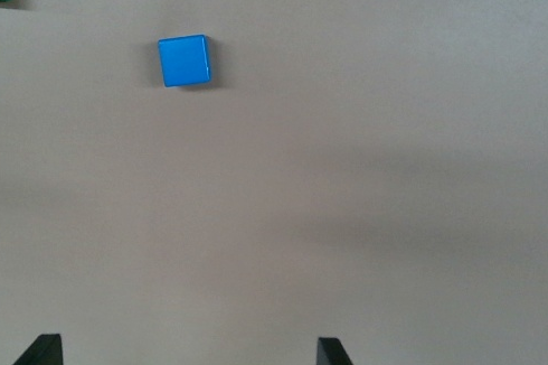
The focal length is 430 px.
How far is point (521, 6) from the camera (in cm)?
48.1
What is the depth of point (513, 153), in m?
0.535
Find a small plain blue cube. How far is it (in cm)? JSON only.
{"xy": [183, 54], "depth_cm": 46.0}
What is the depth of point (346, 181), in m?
0.550
